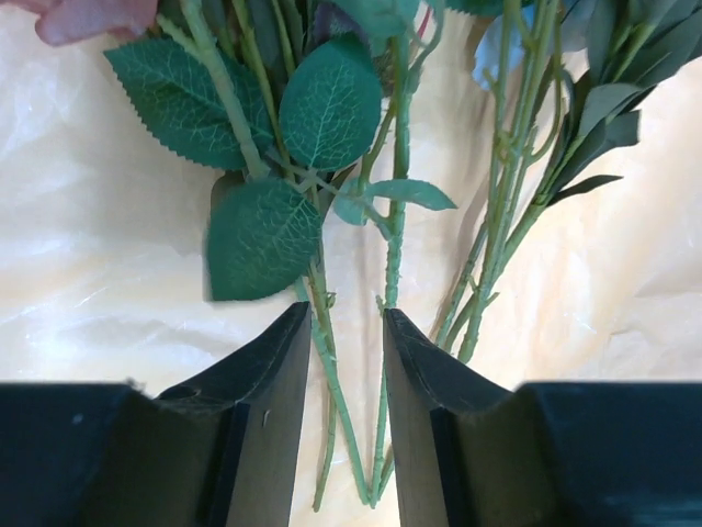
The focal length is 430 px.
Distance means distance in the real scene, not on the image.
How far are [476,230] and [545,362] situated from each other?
14.9cm

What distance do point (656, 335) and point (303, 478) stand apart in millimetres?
274

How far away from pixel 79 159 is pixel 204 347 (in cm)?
9.1

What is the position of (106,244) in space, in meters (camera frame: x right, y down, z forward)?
(-0.088, -0.007, 0.153)

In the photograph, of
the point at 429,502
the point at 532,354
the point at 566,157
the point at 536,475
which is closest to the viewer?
the point at 536,475

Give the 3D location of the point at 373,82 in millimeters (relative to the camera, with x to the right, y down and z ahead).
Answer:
(6, -53, 125)

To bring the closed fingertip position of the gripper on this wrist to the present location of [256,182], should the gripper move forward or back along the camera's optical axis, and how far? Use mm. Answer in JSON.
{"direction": "back", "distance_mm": 30}

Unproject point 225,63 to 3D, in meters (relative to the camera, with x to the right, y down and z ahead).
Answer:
(-0.036, -0.057, 0.121)

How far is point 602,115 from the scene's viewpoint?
0.517ft

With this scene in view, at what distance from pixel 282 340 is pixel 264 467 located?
3.4cm

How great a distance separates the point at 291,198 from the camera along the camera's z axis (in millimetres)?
118

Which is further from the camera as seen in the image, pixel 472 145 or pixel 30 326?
pixel 472 145

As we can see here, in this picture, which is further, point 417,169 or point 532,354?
point 532,354

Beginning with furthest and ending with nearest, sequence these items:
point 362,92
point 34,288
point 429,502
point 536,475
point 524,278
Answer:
1. point 524,278
2. point 34,288
3. point 362,92
4. point 429,502
5. point 536,475

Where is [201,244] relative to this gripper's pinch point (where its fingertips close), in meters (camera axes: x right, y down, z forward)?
(-0.056, -0.025, 0.018)

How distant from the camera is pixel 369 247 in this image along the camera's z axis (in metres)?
0.204

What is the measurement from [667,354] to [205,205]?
342mm

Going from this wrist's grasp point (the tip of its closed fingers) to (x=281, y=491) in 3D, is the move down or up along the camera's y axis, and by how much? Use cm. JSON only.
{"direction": "down", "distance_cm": 3.2}

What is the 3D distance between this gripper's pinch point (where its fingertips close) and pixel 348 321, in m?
0.071

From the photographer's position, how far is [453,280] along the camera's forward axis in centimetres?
24.0

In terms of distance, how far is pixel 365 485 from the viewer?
0.295 m

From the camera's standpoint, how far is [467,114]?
19.4 cm

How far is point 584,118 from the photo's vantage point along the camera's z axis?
15.9cm

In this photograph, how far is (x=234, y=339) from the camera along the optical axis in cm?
19.5

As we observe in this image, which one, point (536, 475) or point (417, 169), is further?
point (417, 169)

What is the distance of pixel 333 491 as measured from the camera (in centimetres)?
28.4
